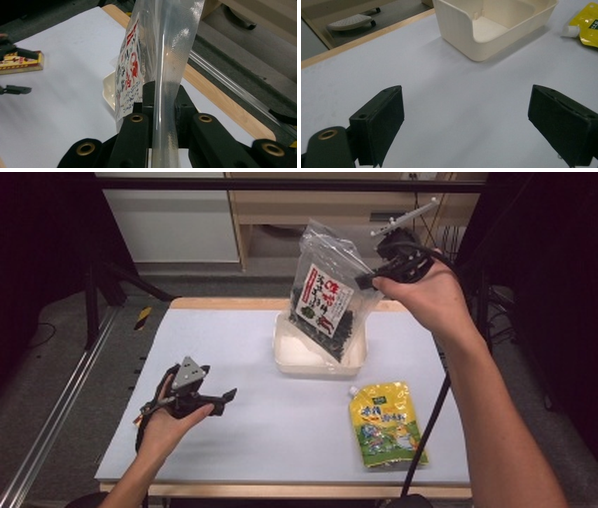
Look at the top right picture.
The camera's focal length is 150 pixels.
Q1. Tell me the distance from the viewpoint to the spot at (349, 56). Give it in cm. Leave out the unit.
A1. 32.0

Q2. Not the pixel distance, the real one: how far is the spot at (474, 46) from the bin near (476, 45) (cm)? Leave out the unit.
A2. 0.5

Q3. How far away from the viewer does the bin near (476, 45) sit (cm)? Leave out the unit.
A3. 23.5

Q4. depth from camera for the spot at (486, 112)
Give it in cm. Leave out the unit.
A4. 21.0

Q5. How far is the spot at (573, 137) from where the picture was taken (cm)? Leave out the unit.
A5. 6.7

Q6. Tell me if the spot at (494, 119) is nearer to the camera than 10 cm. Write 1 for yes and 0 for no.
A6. 0

